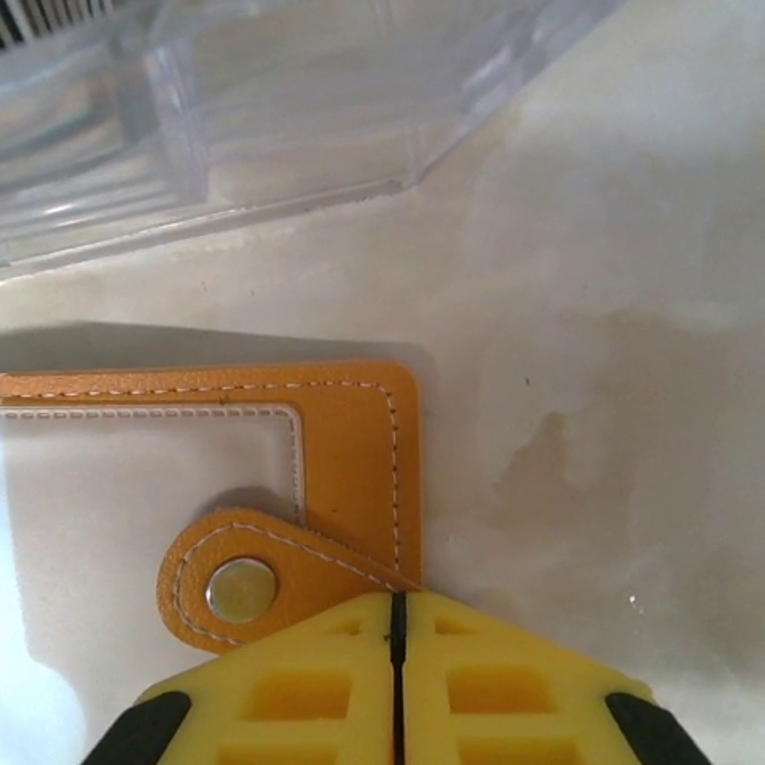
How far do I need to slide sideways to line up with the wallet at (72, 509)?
Left: 50 millimetres

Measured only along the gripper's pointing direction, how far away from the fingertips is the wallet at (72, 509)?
9 millimetres

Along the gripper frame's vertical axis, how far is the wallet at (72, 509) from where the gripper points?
Up: 15 millimetres

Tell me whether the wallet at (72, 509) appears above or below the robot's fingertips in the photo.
Above

